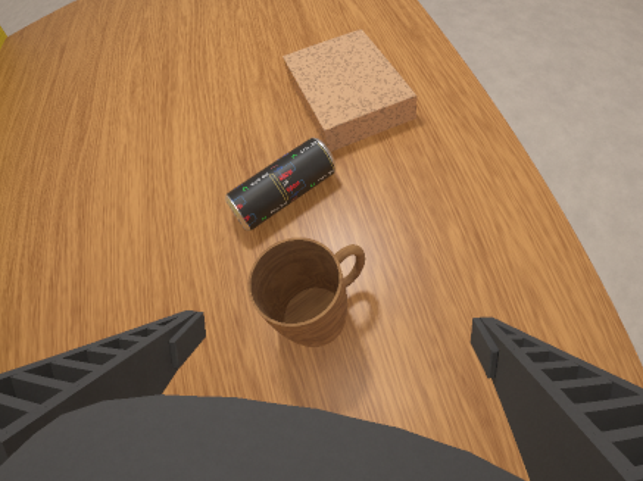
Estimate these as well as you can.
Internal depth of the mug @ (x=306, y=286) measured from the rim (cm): 10.0
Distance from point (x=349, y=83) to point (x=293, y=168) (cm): 15.9
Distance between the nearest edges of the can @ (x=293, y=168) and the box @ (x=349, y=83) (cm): 1.4
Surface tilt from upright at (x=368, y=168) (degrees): 90
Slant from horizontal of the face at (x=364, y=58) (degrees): 0
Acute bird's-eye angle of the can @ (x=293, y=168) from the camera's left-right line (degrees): 36
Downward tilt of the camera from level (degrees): 61
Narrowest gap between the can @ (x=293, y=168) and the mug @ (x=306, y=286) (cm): 8.6
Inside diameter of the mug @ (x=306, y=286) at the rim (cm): 8.0
